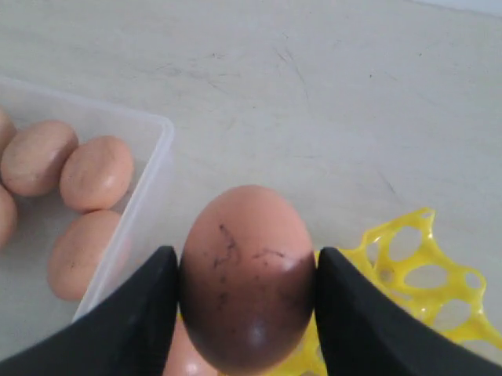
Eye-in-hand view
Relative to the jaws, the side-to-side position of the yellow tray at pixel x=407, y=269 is 105 mm right.
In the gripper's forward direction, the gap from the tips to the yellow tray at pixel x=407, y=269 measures 114 mm.
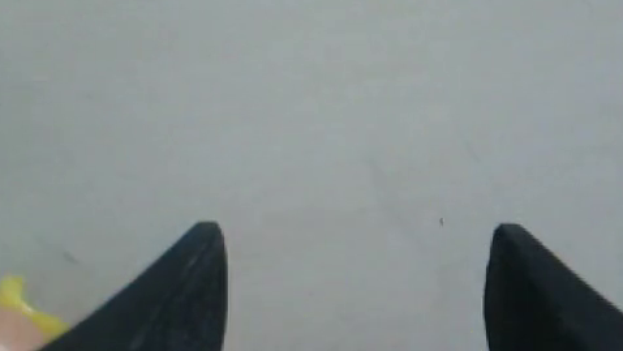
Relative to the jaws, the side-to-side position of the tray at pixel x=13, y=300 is 135 mm left.
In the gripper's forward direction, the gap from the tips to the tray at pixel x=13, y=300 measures 109 mm.
